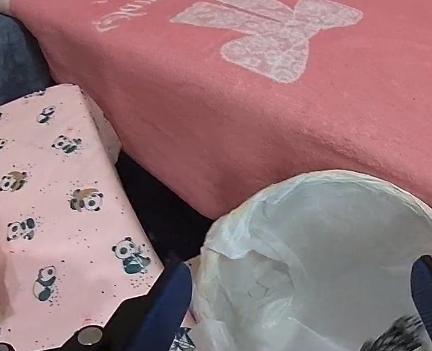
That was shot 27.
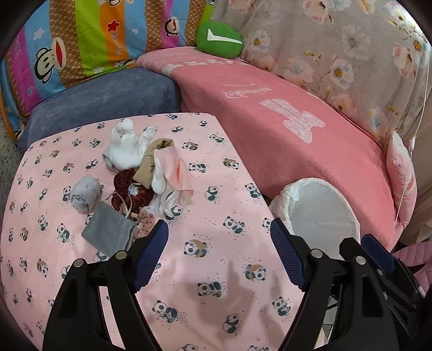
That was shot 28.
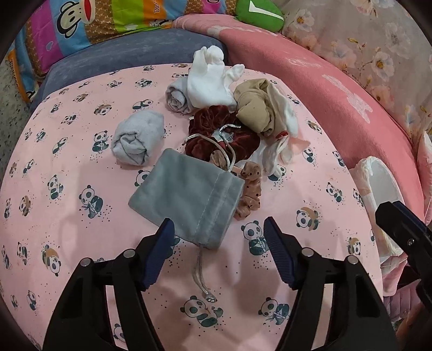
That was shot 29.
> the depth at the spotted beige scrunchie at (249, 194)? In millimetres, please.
Its depth is about 160 millimetres.
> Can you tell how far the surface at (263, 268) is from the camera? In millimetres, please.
Roughly 137 millimetres from the viewpoint.
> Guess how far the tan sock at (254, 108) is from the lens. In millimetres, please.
Estimated at 154 millimetres.
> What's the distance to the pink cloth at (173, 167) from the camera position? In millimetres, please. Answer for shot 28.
I'd say 244 millimetres.
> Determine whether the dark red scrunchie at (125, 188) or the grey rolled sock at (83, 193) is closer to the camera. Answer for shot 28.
It's the grey rolled sock.
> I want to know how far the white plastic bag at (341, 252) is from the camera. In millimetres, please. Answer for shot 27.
401 millimetres, roughly.
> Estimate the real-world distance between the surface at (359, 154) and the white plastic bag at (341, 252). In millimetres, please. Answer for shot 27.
Around 132 millimetres.
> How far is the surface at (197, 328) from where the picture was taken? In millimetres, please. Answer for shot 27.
Its depth is about 242 millimetres.
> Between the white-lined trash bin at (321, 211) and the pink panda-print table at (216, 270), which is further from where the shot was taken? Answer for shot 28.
The white-lined trash bin is more distant.
